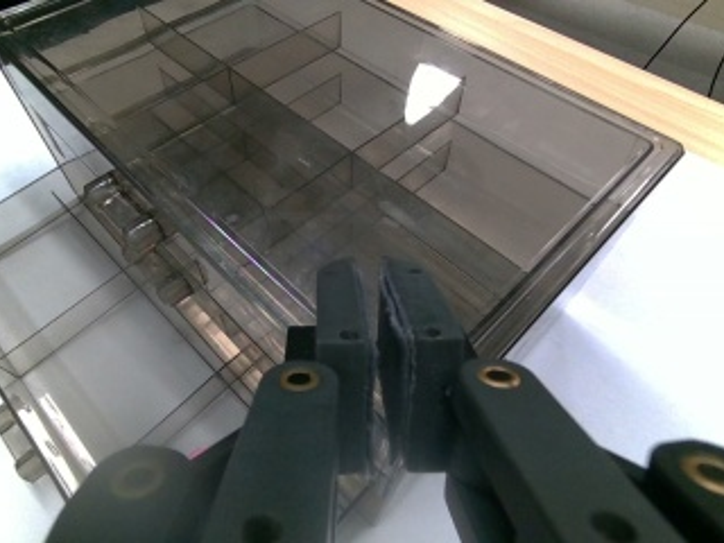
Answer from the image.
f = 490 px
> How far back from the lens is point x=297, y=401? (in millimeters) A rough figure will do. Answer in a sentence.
It's 65 mm away.
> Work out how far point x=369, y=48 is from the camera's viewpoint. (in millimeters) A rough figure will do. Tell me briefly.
224 mm, roughly.
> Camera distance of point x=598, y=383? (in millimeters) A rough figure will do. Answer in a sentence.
I'd estimate 221 mm.
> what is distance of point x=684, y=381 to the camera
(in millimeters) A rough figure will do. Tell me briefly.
About 223 mm from the camera.
